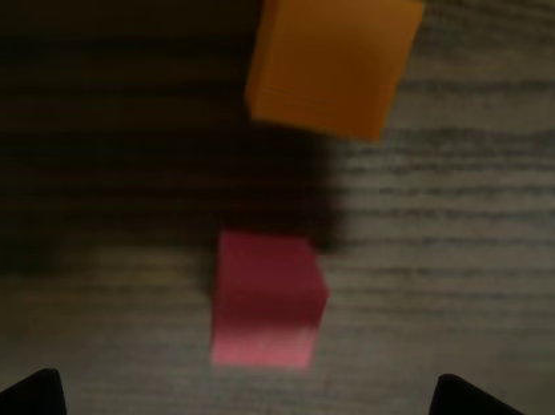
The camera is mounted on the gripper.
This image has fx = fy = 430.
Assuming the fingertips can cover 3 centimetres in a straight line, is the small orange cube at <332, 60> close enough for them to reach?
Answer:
No
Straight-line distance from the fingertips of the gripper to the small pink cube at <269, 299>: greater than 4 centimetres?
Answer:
No
